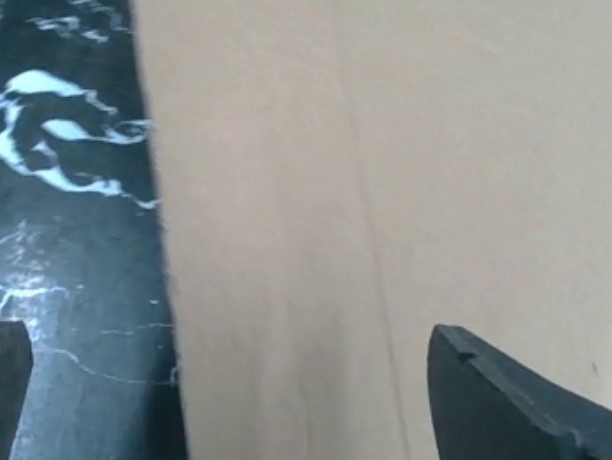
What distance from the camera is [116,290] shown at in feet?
0.87

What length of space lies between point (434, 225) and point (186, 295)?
0.07 meters

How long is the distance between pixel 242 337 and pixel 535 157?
0.335 feet

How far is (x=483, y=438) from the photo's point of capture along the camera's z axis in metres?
0.11

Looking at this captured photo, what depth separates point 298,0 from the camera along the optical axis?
0.735 feet

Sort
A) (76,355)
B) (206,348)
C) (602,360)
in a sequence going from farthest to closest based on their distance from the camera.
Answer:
(76,355)
(602,360)
(206,348)

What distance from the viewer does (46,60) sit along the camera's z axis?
0.900 ft

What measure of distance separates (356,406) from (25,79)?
6.58 inches

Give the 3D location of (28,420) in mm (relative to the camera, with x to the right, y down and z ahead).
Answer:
(-95, 65, 253)

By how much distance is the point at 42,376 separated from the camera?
256 millimetres

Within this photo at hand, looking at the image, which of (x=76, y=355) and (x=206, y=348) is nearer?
(x=206, y=348)

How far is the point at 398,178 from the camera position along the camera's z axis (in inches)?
8.74

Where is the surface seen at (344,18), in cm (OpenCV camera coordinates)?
(1.1, -6.2, 22.6)

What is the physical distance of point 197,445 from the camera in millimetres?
198

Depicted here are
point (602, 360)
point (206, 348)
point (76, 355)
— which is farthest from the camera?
point (76, 355)

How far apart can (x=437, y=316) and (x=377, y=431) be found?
36 millimetres

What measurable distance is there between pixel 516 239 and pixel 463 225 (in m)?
0.02

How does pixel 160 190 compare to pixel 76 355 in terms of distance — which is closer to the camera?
pixel 160 190

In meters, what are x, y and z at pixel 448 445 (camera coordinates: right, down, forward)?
(0.024, 0.036, 0.128)

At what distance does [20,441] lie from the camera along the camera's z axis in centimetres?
25.2

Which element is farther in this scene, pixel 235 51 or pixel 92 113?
pixel 92 113

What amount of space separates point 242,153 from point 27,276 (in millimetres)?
101

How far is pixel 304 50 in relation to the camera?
22.1 centimetres
